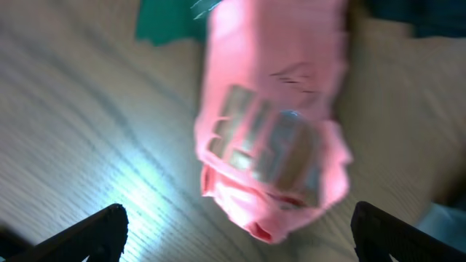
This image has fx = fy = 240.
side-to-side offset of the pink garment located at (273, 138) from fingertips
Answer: About 32 mm right.
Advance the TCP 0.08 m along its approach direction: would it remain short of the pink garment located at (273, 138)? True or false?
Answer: true
